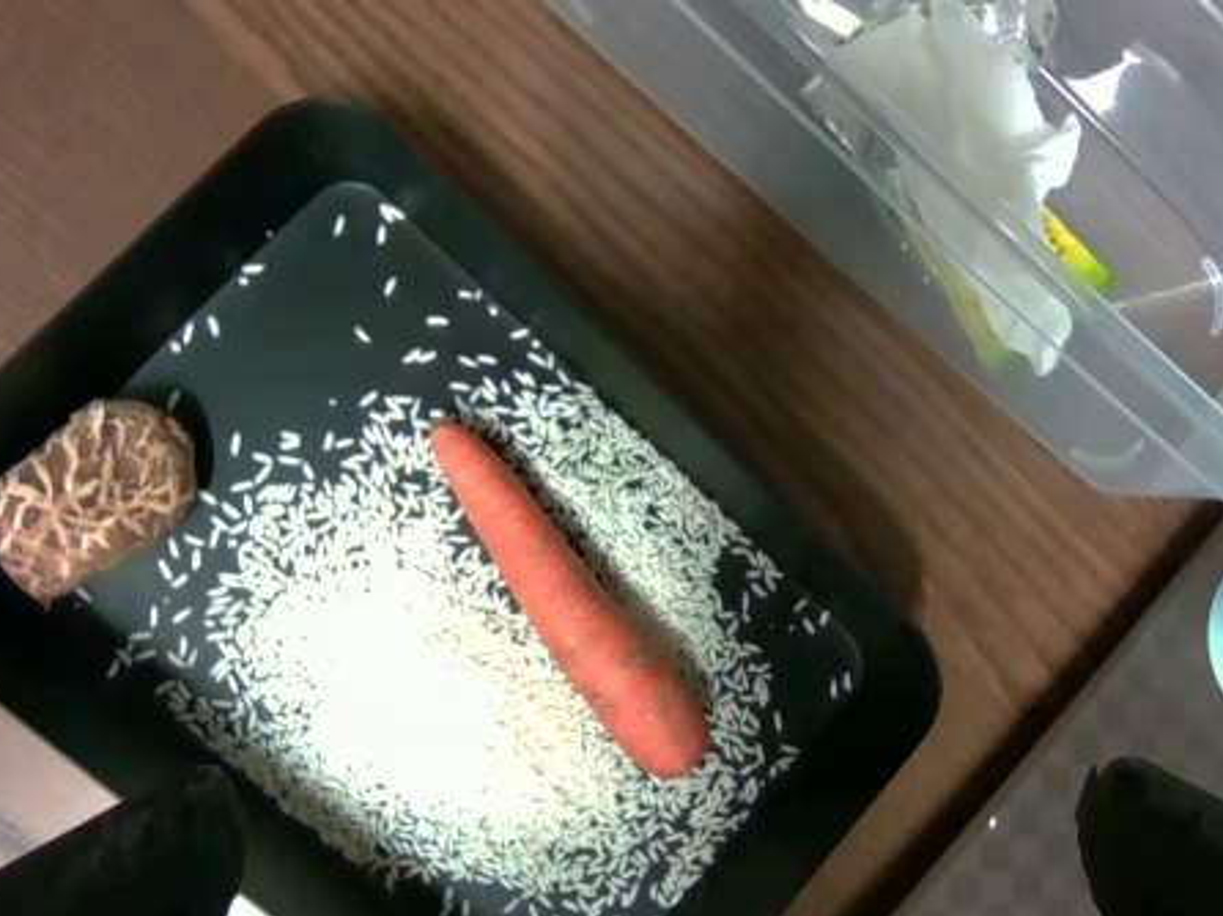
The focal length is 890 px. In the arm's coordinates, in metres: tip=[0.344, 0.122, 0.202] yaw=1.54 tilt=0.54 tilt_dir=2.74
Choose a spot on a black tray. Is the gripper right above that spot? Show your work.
Black tray: at (28, 654)
Spot straight below the gripper: (531, 624)
Gap right in the picture ≈ -0.147 m
Gap up in the picture ≈ -0.010 m
Picture right, in the arm's axes = (cos(yaw), sin(yaw)) = (cos(1.54), sin(1.54)) = (0.031, 1.000)
Picture up, in the arm's axes = (-sin(yaw), cos(yaw)) = (-1.000, 0.031)
Move = gap right × picture right + gap up × picture up = -0.147 × (0.031, 1.000) + (-0.010) × (-1.000, 0.031) = (0.005, -0.147) m
Target = tip + move = (0.344, 0.122) + (0.005, -0.147) = (0.349, -0.025) m
Length of the move = √(0.005² + (-0.147)²) = 0.147 m
Lined up (within 0.02 m)? 0.147 ≥ 0.02, so no
